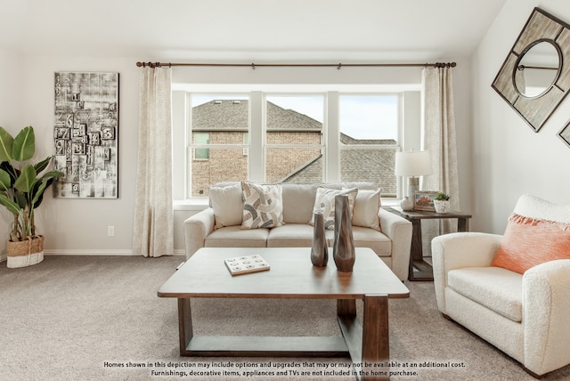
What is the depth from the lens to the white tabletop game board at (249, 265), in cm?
168.7
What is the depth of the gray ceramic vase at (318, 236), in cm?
168.3
